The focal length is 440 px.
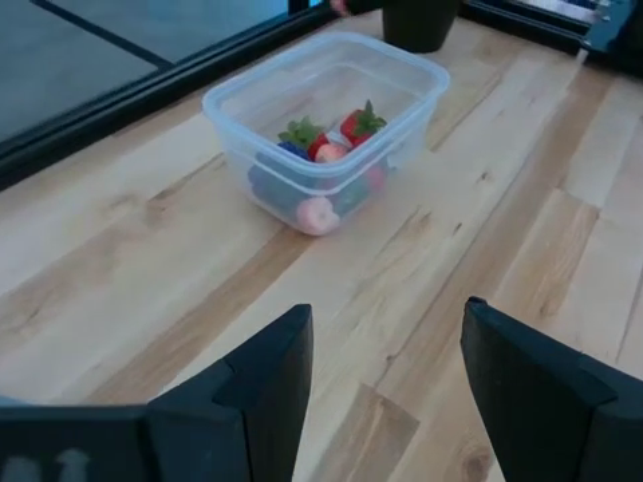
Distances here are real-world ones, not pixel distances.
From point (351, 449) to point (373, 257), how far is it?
0.137m

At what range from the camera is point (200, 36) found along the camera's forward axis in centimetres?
244.8

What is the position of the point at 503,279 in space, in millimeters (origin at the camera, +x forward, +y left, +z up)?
(314, -134, -28)

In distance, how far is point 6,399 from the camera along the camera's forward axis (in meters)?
0.243

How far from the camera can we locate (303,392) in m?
0.091

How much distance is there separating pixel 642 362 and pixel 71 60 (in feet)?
8.510

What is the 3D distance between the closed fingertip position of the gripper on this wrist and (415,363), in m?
0.174

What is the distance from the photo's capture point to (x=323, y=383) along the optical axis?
0.845ft

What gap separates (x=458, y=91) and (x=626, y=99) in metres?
0.206

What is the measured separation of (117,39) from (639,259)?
2.670 metres

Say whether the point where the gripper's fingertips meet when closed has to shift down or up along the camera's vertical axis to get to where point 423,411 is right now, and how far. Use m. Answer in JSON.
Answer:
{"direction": "down", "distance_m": 0.079}

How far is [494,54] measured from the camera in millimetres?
553

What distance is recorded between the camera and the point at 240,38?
1.686ft

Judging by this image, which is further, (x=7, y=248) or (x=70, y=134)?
(x=70, y=134)

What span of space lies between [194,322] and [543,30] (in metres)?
0.588

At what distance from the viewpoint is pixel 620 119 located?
0.466 meters

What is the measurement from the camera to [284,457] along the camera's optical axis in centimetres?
7.9

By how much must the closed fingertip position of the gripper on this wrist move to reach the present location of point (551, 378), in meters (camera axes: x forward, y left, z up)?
(-0.044, -0.019, -0.001)

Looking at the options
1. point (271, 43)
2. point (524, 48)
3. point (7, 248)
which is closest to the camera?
point (7, 248)

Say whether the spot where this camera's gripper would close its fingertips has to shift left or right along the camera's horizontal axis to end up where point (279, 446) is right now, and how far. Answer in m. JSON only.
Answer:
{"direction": "left", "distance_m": 0.023}

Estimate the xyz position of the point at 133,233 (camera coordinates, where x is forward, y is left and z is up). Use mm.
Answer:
(328, 139, 5)

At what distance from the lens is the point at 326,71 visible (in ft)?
1.280

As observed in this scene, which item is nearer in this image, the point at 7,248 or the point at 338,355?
the point at 338,355

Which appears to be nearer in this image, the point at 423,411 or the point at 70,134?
the point at 423,411

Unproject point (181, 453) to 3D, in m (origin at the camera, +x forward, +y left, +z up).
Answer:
(0.042, 0.014, -0.021)

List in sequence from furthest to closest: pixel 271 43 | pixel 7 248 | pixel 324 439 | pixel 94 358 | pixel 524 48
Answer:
pixel 524 48 > pixel 271 43 > pixel 7 248 > pixel 94 358 > pixel 324 439

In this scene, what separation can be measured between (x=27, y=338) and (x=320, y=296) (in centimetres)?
18.1
